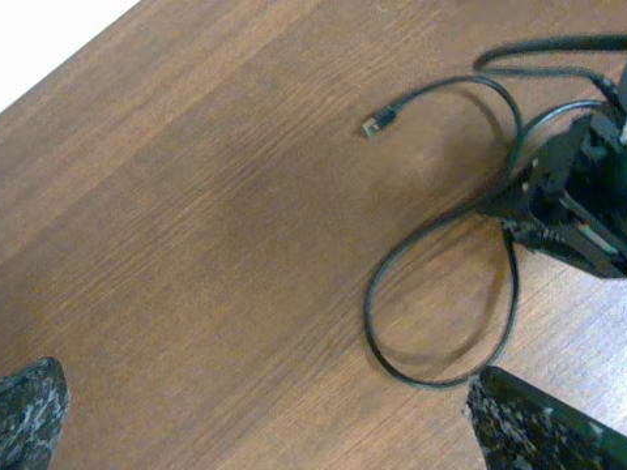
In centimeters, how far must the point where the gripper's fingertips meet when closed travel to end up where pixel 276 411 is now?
28.5

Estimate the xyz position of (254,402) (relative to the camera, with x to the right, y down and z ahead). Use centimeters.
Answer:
(-5.1, 14.3, 35.7)

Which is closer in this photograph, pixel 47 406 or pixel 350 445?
pixel 47 406

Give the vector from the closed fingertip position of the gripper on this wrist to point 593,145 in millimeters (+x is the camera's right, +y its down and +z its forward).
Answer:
(178, -88, 176)

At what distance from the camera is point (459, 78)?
1.335 feet

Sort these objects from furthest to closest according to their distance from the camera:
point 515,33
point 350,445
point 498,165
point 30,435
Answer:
point 515,33, point 498,165, point 350,445, point 30,435

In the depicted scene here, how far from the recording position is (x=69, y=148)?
0.424m

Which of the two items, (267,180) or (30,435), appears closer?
(30,435)

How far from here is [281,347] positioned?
0.366m

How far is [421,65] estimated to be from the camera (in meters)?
0.415

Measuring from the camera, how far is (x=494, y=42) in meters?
0.415

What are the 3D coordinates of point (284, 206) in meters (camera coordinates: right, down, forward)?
(-0.028, -0.026, 0.394)

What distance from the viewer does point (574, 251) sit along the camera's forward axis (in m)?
0.316

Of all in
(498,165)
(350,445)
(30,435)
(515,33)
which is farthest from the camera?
(515,33)

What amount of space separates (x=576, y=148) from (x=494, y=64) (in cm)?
17.9

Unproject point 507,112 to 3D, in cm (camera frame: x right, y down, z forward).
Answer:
(17.4, -11.1, 39.8)

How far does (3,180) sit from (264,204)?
28.5 centimetres

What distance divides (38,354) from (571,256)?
0.460m

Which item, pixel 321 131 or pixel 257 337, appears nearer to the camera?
pixel 257 337

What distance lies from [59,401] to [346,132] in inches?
13.98

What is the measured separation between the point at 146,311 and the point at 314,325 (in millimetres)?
155

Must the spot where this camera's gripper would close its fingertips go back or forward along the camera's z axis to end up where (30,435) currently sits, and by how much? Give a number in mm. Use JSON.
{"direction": "back", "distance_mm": 19}

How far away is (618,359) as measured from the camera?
1.137 feet

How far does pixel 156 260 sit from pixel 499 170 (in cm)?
32.2

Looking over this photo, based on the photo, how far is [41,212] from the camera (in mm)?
410

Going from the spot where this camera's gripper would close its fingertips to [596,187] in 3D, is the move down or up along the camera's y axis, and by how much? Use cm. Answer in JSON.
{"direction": "up", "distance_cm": 6.2}

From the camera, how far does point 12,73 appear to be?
0.420 metres
